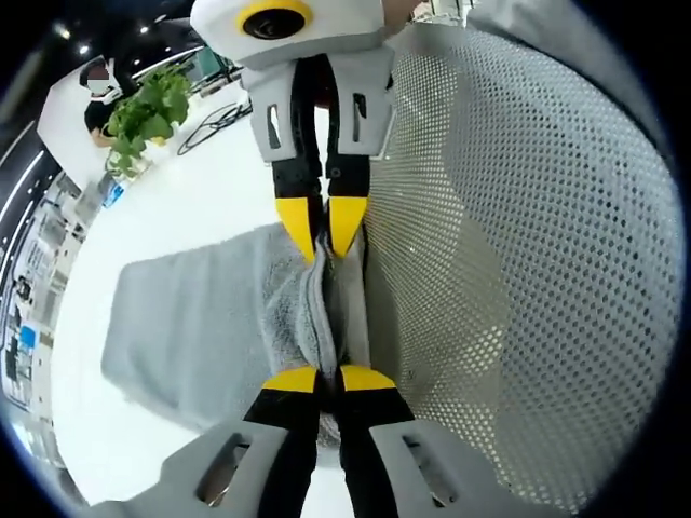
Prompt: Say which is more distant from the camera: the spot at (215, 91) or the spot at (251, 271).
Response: The spot at (215, 91)

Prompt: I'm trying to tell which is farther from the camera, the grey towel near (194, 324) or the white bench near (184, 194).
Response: The white bench

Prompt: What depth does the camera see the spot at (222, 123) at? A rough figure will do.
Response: 19 inches

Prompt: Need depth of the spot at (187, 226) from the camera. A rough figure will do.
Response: 11 inches

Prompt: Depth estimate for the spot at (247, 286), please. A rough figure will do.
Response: 7 inches

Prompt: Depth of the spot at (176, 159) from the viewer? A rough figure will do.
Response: 18 inches

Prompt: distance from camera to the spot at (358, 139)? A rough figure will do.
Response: 4 inches

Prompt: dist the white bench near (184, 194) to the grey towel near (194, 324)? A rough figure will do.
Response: 11 inches

